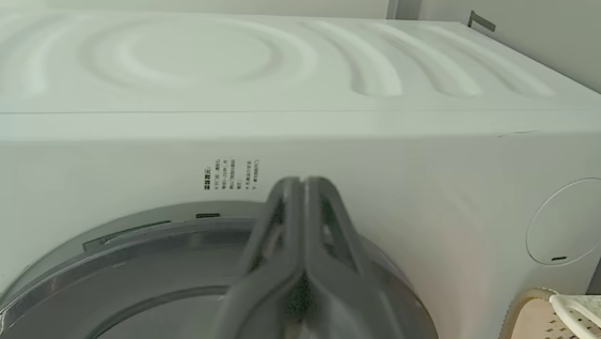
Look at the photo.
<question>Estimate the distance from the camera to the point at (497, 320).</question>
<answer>~549 millimeters</answer>
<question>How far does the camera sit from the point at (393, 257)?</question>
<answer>~494 millimeters</answer>
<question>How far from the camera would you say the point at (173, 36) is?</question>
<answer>~642 millimeters</answer>
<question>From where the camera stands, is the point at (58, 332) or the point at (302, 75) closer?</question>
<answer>The point at (58, 332)</answer>
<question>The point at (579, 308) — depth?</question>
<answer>~489 millimeters</answer>
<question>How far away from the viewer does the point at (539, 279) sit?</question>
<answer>~531 millimeters</answer>
